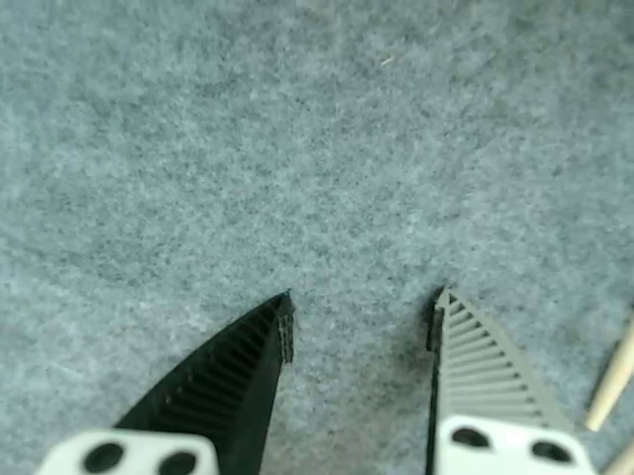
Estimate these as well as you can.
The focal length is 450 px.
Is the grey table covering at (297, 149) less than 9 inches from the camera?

Yes

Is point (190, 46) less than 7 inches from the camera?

Yes

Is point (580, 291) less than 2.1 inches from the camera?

No

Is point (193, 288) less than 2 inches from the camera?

No

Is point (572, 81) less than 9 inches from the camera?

Yes

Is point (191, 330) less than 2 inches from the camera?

No

